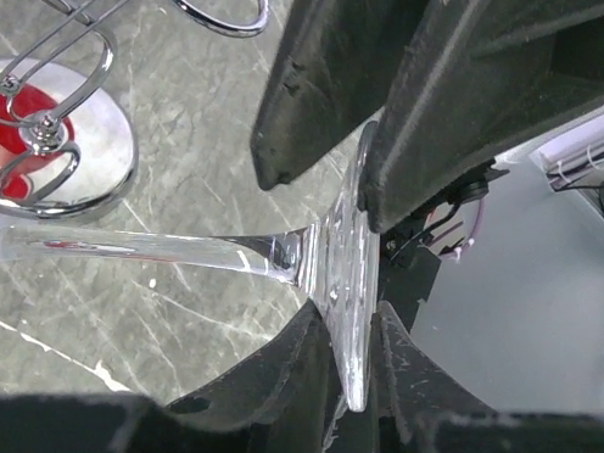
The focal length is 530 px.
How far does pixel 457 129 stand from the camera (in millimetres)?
97

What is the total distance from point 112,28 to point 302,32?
0.49 metres

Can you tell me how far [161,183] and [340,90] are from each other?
0.41 meters

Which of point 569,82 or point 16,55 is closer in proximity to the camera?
point 569,82

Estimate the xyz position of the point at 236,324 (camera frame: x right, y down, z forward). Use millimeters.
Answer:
(-58, 90, 491)

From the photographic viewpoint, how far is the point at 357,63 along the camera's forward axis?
11.5cm

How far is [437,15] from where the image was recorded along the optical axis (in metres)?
0.09

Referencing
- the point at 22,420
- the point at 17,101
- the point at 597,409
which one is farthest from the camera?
the point at 597,409

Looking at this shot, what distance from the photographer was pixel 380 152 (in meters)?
0.09

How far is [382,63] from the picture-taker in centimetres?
12.3

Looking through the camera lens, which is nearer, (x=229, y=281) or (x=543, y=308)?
(x=229, y=281)

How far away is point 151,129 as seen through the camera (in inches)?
20.45

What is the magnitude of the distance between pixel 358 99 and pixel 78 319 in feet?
1.23

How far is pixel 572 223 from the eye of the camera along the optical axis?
84.9cm

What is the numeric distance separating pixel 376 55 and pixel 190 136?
1.438ft

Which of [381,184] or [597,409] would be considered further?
[597,409]

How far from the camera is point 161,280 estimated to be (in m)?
0.47

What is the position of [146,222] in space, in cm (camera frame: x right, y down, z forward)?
(-13.4, -0.3, 48.5)

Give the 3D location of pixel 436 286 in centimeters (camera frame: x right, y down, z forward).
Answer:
(16.7, 7.4, 63.2)

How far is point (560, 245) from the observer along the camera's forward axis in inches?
31.82

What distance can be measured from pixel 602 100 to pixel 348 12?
6.7 centimetres

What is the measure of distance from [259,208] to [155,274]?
0.13 meters

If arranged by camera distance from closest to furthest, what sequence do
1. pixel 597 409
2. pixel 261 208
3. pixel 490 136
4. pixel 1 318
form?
pixel 490 136
pixel 1 318
pixel 261 208
pixel 597 409
